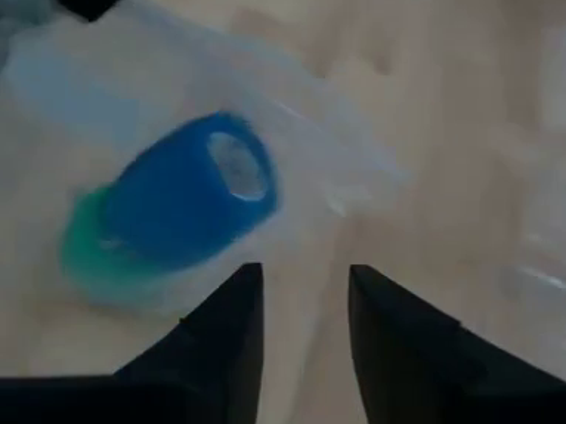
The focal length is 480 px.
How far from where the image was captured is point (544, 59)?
431 millimetres

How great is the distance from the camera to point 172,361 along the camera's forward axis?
6.2 centimetres

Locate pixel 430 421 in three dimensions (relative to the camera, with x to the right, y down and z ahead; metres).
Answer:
(0.020, 0.028, 0.066)

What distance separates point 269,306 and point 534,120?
270 millimetres

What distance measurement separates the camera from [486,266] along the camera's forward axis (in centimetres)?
31.7

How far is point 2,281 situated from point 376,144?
0.25 meters

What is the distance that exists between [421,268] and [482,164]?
105mm

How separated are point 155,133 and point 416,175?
0.591 feet

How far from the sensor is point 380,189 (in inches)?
12.91

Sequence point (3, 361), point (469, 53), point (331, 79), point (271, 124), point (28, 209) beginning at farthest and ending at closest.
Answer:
1. point (469, 53)
2. point (331, 79)
3. point (271, 124)
4. point (28, 209)
5. point (3, 361)

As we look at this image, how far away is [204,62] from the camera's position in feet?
1.14

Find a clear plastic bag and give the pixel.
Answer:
(210, 110)

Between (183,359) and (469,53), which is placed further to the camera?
(469,53)

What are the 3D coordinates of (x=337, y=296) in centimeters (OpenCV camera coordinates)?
(3.2, 4.9, 28.6)

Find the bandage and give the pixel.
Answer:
(188, 207)

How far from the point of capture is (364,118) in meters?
0.35

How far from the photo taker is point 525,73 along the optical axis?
0.42m

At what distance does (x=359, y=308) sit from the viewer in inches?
3.76

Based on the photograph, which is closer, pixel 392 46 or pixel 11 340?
pixel 11 340
